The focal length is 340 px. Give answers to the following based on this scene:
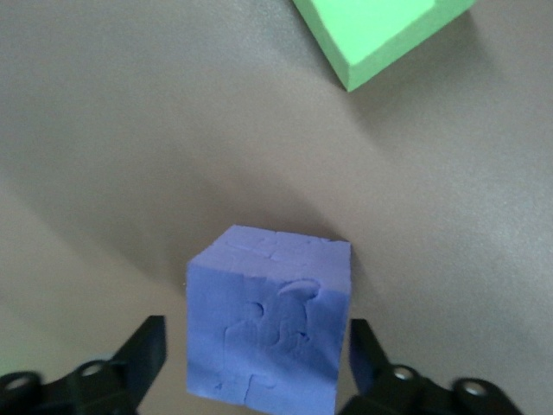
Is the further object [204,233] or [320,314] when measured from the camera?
[204,233]

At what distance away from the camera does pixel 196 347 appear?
13.2 centimetres

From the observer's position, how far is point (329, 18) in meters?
0.098

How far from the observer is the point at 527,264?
15.8cm

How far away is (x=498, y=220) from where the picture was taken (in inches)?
6.16

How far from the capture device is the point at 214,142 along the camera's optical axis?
6.84 inches

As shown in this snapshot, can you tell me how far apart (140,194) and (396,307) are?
5.98 inches

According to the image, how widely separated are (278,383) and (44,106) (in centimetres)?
19.2

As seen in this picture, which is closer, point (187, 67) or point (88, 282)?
point (187, 67)

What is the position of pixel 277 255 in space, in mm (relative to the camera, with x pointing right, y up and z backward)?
(-1, -19, -147)

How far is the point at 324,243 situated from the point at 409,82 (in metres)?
0.085

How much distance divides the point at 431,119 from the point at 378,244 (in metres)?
0.064

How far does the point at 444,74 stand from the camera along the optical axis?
14.8cm

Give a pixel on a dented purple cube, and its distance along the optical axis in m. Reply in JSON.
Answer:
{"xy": [268, 319], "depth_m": 0.123}

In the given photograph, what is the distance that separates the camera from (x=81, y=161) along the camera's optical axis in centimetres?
19.0

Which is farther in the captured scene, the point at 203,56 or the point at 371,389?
the point at 203,56

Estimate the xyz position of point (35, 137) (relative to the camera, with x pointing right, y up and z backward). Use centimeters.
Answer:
(-14.1, 4.3, -19.3)

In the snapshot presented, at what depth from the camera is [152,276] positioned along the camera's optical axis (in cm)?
19.8
